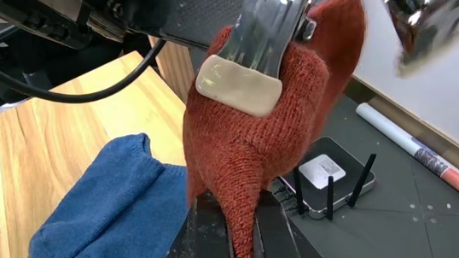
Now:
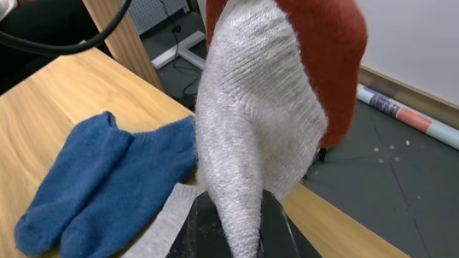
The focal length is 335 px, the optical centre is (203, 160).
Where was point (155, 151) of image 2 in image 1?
[183, 189]
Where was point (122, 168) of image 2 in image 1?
[146, 200]
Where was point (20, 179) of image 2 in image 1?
[46, 184]
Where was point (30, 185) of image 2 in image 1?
[55, 193]
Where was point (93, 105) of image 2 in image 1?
[131, 122]
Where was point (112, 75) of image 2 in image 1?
[155, 94]
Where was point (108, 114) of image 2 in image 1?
[144, 136]
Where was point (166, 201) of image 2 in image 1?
hidden
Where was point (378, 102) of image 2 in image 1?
[424, 156]
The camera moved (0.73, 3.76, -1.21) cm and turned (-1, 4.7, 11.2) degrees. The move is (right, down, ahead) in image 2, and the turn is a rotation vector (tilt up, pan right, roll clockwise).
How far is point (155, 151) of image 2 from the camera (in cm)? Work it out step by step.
In image 1: (183, 189)
Lens distortion: small
Corrected for the turn = (183, 189) rotated by (1, -4.7, -11.2) degrees = (161, 189)
Disparity in y = 189 - 151 = 38 px
Pixels from centre = 189 - 160 = 29 px
Depth = (focal length × move down - pixels from centre × move ahead) / disparity = (335 × 3.76 - 29 × (-1.21)) / 38 = (1259.6 - (-35.09)) / 38 = 1294.69 / 38 = 34.1 cm
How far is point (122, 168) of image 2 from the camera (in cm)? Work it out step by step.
In image 1: (146, 200)
Lens distortion: small
Corrected for the turn = (146, 200) rotated by (1, -4.7, -11.2) degrees = (126, 208)
Disparity in y = 208 - 168 = 40 px
Pixels from centre = 208 - 160 = 48 px
Depth = (focal length × move down - pixels from centre × move ahead) / disparity = (335 × 3.76 - 48 × (-1.21)) / 40 = (1259.6 - (-58.08)) / 40 = 1317.68 / 40 = 32.9 cm
